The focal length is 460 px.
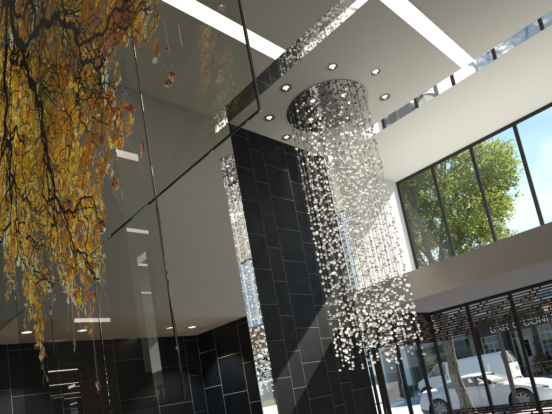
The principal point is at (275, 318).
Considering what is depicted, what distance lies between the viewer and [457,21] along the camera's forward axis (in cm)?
604

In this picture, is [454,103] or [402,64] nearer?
[402,64]

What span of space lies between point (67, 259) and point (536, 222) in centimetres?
908

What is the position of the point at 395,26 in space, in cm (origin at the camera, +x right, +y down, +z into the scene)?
(152, -373, 593)

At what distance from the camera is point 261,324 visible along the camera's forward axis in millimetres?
6781

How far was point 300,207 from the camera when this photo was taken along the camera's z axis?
26.5ft

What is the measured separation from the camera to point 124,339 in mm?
1453

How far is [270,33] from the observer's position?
568 cm

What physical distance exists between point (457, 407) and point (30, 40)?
31.9 feet

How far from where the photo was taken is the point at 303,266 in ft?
25.5

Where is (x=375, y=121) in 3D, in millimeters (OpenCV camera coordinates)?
(1724, -3418, 8059)

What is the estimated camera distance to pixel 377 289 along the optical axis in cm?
710

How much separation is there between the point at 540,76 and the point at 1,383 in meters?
9.18

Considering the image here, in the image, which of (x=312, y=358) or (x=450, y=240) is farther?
(x=450, y=240)

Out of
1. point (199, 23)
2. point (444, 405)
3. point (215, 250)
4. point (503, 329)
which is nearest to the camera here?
point (199, 23)

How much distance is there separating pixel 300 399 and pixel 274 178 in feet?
12.1

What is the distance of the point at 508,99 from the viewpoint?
811cm

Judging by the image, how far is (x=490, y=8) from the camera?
5.93 metres

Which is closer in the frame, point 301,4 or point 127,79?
point 127,79

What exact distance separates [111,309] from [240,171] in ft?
20.3

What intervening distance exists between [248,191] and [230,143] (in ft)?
2.58

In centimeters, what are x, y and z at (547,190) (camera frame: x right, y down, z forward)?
(501, -236, 855)

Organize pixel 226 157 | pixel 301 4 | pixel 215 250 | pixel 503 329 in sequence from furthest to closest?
pixel 503 329 → pixel 226 157 → pixel 215 250 → pixel 301 4
